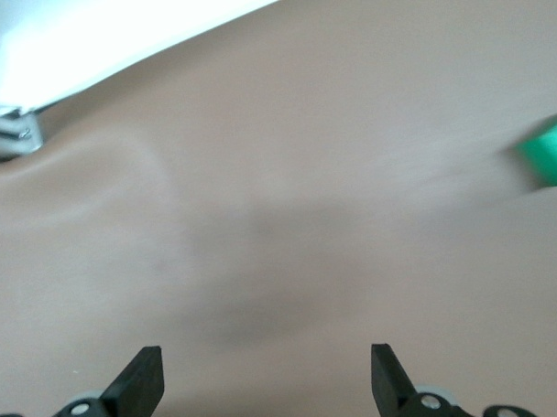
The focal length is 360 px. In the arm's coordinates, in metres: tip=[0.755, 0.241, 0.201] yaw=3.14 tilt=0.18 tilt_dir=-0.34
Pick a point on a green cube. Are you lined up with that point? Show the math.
Green cube: at (554, 151)
Going straight down, the gripper lands at: (312, 267)
Error right in the image ≈ 0.199 m
Error up in the image ≈ 0.105 m
Image right, in the arm's axes = (cos(yaw), sin(yaw)) = (cos(3.14), sin(3.14)) = (-1.000, 0.002)
Image up, in the arm's axes = (-sin(yaw), cos(yaw)) = (-0.002, -1.000)
Move = error right × image right + error up × image up = 0.199 × (-1.000, 0.002) + 0.105 × (-0.002, -1.000) = (-0.199, -0.105) m
Target = tip + move = (0.755, 0.241) + (-0.199, -0.105) = (0.556, 0.136) m
Length of the move = √((-0.199)² + (-0.105)²) = 0.225 m
Lined up (within 0.02 m)? 0.225 ≥ 0.02, so no
